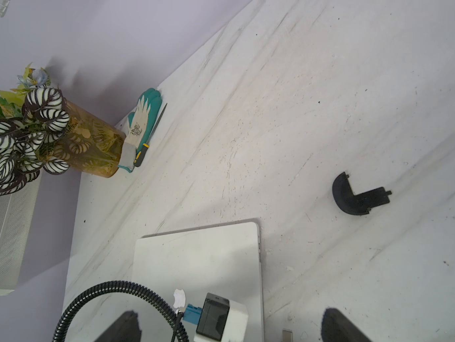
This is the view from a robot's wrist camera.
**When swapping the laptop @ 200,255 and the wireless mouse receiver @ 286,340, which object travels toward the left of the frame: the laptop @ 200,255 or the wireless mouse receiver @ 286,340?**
the wireless mouse receiver

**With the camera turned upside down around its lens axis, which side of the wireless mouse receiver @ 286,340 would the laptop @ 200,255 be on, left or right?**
right

